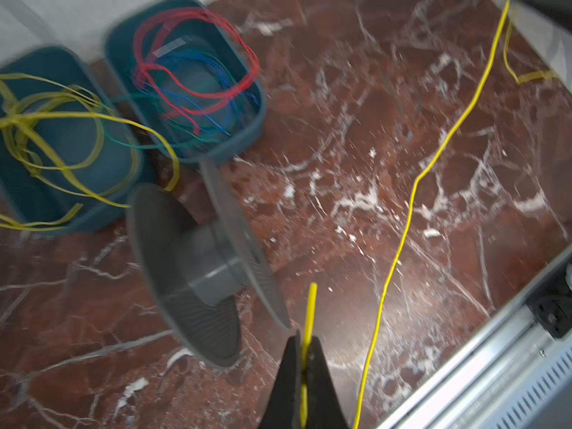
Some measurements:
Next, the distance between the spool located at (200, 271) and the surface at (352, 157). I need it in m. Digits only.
0.295

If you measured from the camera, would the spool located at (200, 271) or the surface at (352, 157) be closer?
spool located at (200, 271)

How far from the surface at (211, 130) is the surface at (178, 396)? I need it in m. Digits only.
0.371

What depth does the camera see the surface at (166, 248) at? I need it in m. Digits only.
0.225

